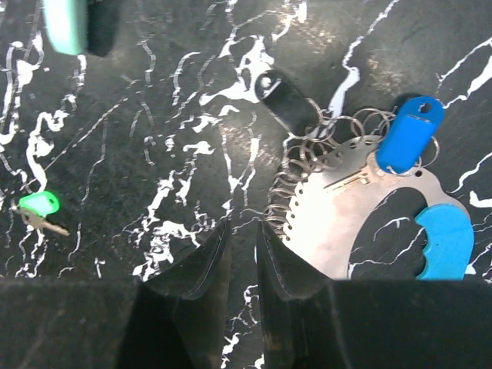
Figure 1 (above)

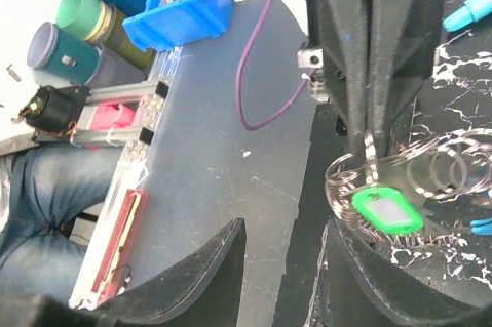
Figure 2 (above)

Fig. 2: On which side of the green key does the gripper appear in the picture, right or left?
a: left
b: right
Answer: a
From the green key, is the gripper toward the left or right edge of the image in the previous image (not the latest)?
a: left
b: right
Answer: b
